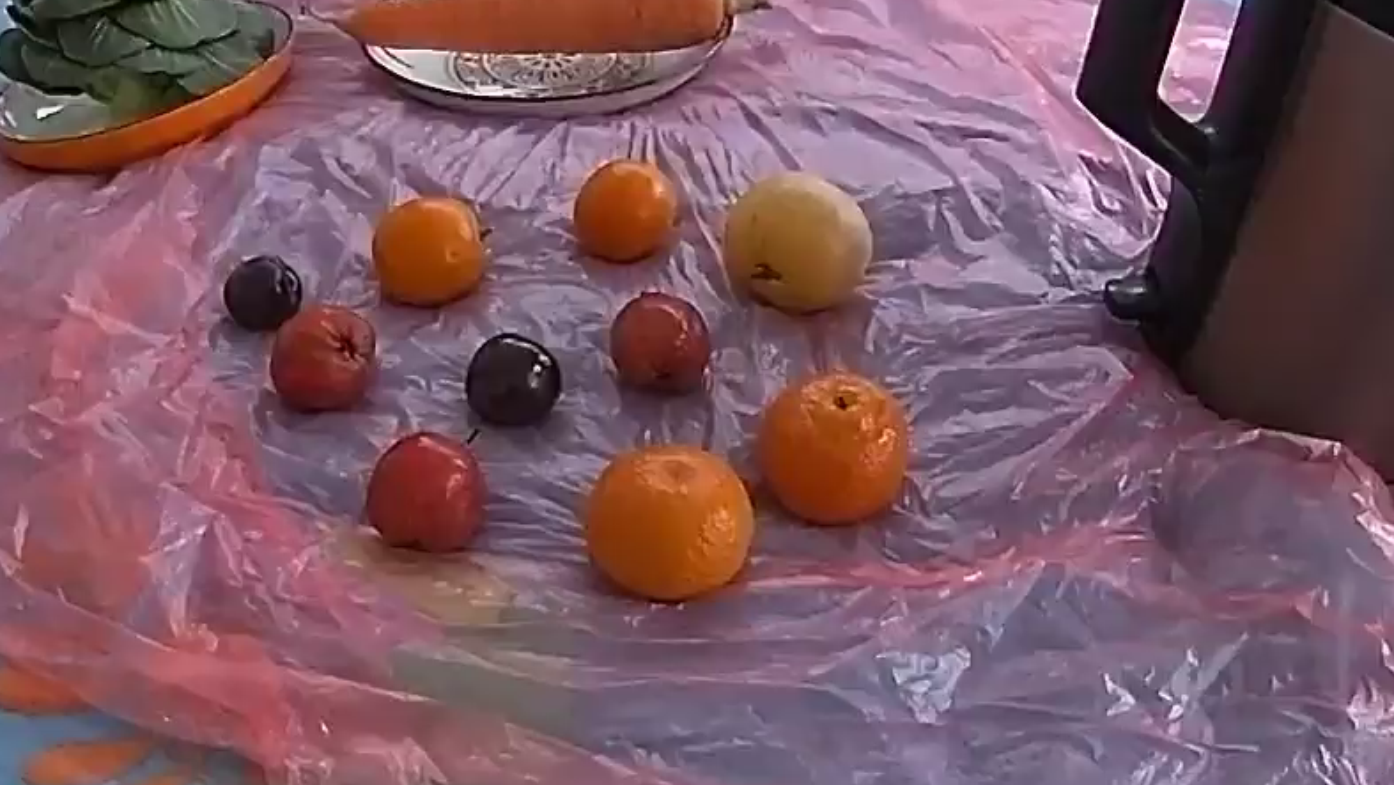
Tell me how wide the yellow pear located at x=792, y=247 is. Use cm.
5.2
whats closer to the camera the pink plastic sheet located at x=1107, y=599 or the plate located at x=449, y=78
pink plastic sheet
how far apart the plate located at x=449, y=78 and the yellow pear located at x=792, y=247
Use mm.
219
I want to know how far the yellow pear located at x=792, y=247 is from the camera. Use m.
0.367
